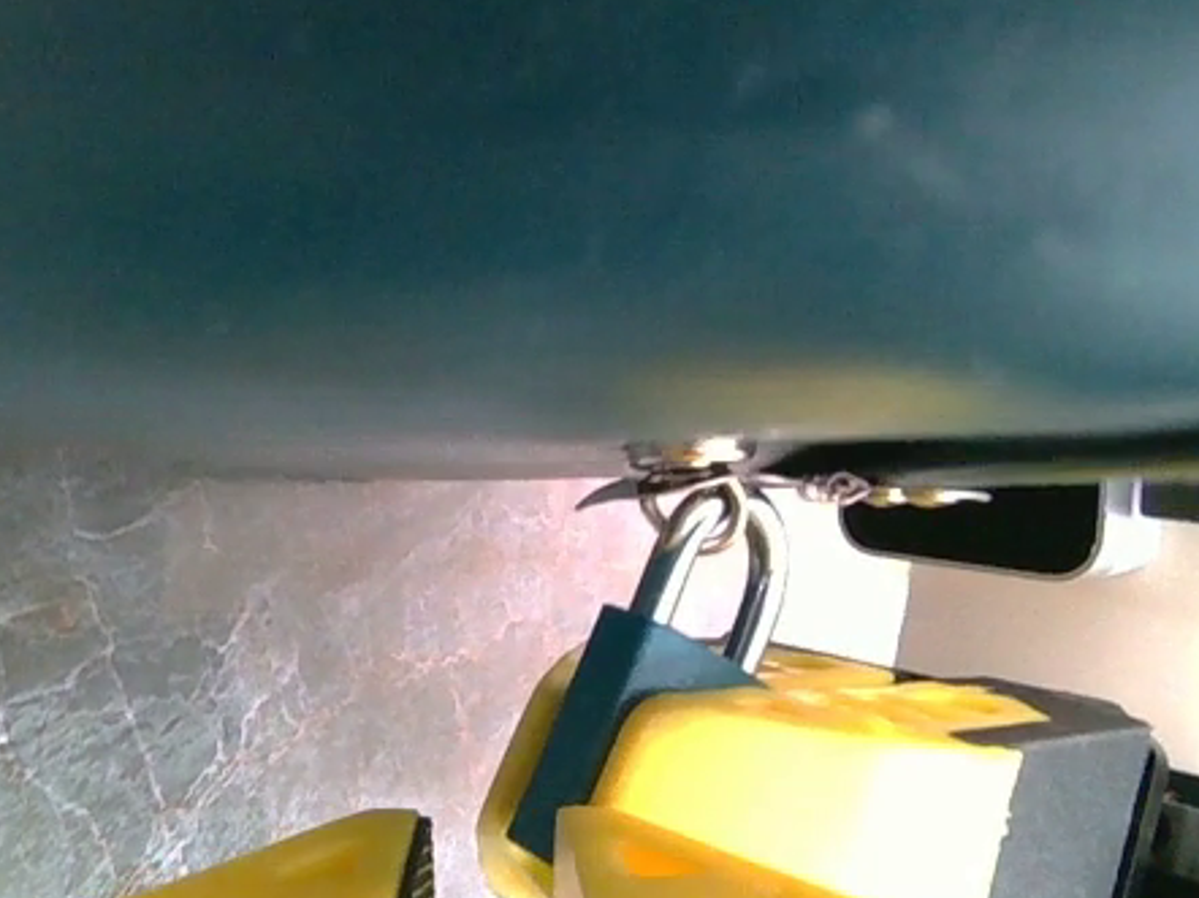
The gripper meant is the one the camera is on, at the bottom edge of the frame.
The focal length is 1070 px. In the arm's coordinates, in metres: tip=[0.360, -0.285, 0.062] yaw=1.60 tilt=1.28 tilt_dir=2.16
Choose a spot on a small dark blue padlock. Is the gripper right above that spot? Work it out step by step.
Small dark blue padlock: pixel (630, 693)
Going straight down, the gripper lands at: (47, 816)
Offset right in the image ≈ 0.006 m
Offset up in the image ≈ 0.014 m
Image right, in the arm's axes = (cos(yaw), sin(yaw)) = (cos(1.60), sin(1.60)) = (-0.029, 1.000)
Image up, in the arm's axes = (-sin(yaw), cos(yaw)) = (-1.000, -0.029)
Move = offset right * image right + offset up * image up = 0.006 * (-0.029, 1.000) + 0.014 * (-1.000, -0.029) = (-0.014, 0.006) m
Target = tip + move = (0.360, -0.285) + (-0.014, 0.006) = (0.346, -0.279) m
Distance to move = sqrt((-0.014)^2 + 0.006^2) = 0.015 m
Lined up (within 0.02 m)? 0.015 < 0.02, so yes
